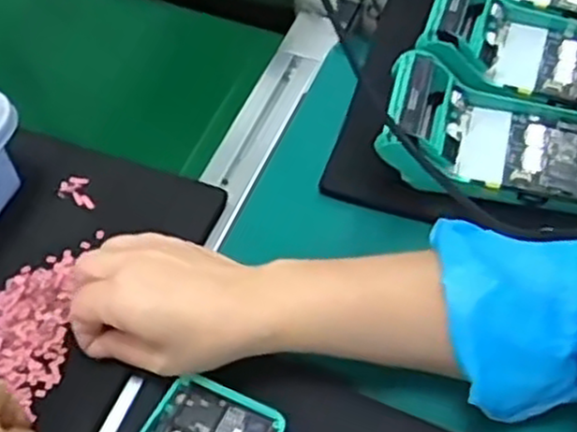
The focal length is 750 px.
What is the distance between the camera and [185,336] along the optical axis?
42.2 centimetres

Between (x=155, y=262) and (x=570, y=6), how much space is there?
0.36m

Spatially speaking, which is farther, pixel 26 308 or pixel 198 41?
pixel 198 41

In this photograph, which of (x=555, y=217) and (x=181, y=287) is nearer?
(x=181, y=287)

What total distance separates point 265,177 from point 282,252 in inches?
2.22

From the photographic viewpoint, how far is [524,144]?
0.52 m

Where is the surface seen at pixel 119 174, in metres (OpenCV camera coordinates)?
(-0.122, -0.030, 0.554)

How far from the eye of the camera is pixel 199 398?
0.44 metres

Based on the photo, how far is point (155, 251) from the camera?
441 mm

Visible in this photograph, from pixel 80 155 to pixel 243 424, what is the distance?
25.1 centimetres

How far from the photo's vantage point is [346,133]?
1.665 ft

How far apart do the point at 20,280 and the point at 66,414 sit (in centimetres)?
10.0

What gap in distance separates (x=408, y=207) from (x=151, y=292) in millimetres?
199

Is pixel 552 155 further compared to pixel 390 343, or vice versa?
pixel 552 155

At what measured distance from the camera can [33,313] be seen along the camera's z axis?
49.2 centimetres

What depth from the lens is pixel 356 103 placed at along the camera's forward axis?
49.1 cm

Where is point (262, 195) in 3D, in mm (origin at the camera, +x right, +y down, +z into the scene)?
(-19, -14, 549)

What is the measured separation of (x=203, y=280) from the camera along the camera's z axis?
0.43m

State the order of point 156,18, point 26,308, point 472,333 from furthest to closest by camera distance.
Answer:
point 156,18 → point 26,308 → point 472,333

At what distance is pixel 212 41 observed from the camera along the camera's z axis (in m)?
0.68

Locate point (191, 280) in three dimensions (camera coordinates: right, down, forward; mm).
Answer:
(-54, 37, 425)

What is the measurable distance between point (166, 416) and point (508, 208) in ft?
0.86

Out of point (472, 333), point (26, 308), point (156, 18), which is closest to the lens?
point (472, 333)
